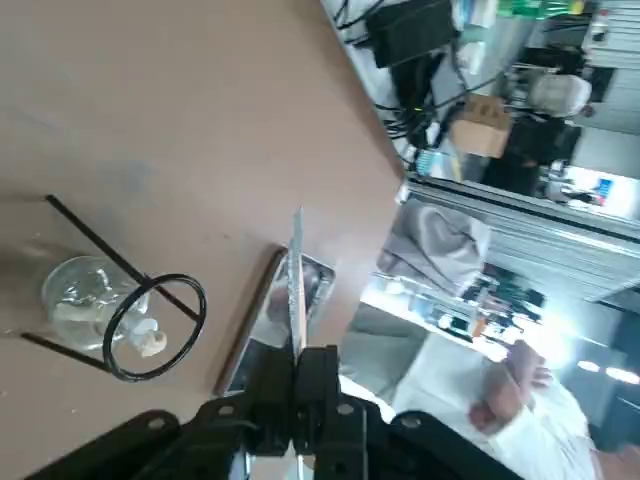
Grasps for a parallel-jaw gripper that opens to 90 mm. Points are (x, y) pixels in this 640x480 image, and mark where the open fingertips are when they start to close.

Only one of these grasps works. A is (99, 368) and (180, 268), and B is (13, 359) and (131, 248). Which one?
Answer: A

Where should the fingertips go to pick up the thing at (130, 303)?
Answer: [[88, 363], [173, 261]]

